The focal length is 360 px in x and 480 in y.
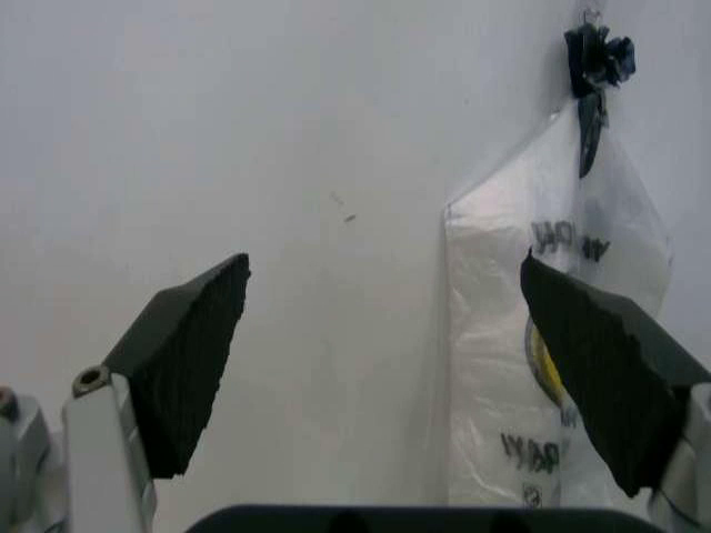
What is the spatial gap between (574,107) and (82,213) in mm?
470

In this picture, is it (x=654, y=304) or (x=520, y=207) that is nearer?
(x=520, y=207)

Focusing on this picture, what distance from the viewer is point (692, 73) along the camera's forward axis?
1.413 feet

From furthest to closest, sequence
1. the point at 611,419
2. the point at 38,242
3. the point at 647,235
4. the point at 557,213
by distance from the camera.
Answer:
the point at 647,235, the point at 557,213, the point at 38,242, the point at 611,419

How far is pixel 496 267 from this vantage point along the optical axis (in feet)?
1.203

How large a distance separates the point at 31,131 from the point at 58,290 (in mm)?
99

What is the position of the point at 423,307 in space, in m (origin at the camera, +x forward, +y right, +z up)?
(0.397, 0.075, -0.032)

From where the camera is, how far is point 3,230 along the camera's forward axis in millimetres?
289

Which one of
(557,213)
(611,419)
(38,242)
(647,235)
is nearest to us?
(611,419)

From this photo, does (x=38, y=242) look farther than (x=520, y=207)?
No

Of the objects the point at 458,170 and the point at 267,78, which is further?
the point at 458,170

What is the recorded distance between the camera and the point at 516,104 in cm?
38.2

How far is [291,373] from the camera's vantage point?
37.4cm

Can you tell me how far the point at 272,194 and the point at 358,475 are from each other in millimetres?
257

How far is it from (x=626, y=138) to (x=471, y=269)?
0.235 metres

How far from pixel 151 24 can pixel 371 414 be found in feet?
1.141

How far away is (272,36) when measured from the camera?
1.020 ft

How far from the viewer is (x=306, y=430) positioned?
1.276 ft

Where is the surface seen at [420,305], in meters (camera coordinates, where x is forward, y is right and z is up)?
(0.396, 0.071, -0.031)

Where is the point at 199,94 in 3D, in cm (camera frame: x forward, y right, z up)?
(30.5, -13.4, 11.2)

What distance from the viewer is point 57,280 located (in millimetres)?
305

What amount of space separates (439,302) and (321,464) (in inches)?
7.43

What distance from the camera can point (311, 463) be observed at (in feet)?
1.304
